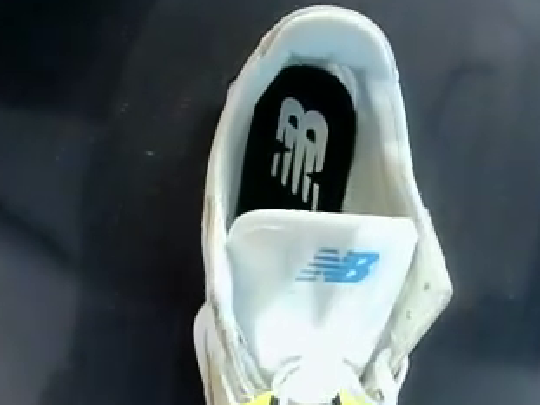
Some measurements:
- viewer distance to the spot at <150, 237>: 23.0 cm.
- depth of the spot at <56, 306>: 22.4 cm.
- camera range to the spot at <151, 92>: 23.4 cm.
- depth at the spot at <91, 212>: 22.9 cm.
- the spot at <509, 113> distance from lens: 24.7 cm.
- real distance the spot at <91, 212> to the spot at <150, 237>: 4.7 cm.
